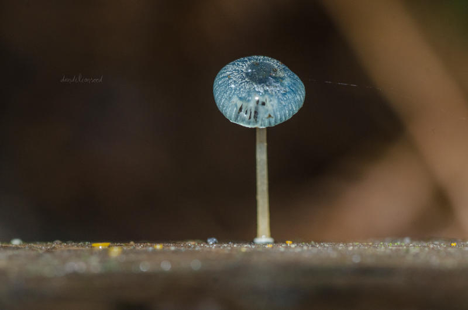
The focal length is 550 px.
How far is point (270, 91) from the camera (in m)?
0.05
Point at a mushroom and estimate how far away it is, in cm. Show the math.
Location: (258, 110)
Opposite edges: (255, 56), (265, 242)
Size in pixels = sqrt((265 - 255)^2 + (242 - 56)^2) = 186 px
Real size ≈ 1.6 cm
Depth = focal length * real size / size in pixels = 550 * 1.6 / 186 = 4.7 cm
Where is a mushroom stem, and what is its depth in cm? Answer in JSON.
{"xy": [262, 190], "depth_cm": 4.8}
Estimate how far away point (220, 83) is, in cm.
4.7
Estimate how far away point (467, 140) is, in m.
0.06
